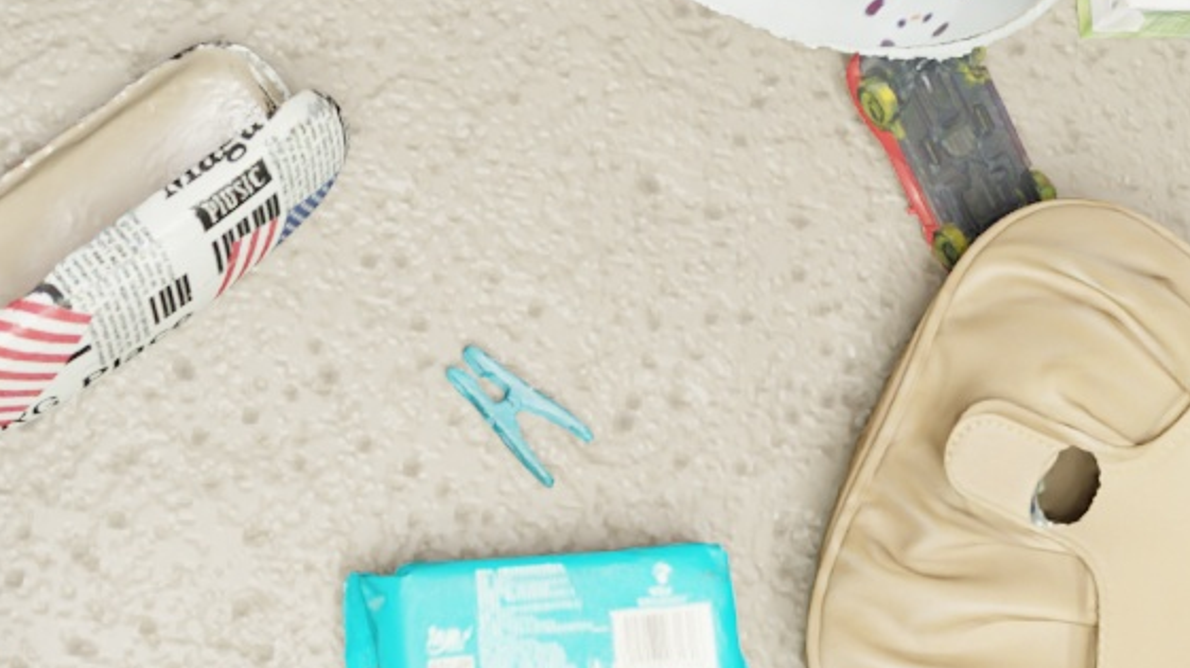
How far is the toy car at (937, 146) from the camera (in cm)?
71.5
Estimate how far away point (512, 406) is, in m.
0.67
